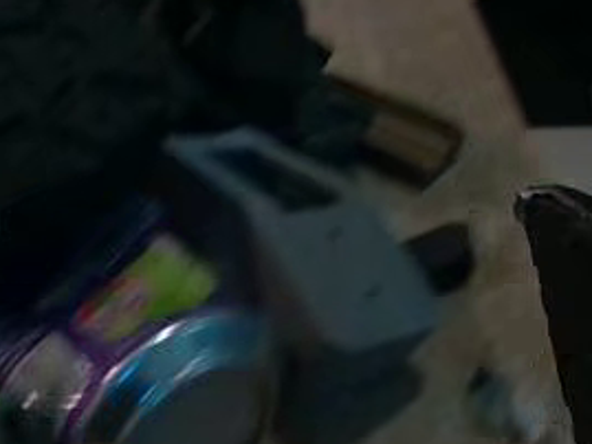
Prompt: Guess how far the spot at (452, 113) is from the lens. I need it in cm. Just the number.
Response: 40

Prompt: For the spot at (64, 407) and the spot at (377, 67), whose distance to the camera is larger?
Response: spot at (377, 67)

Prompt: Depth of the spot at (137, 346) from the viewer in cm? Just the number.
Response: 20

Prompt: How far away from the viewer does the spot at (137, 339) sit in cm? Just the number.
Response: 20

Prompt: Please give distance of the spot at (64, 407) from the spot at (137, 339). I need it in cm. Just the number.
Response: 2

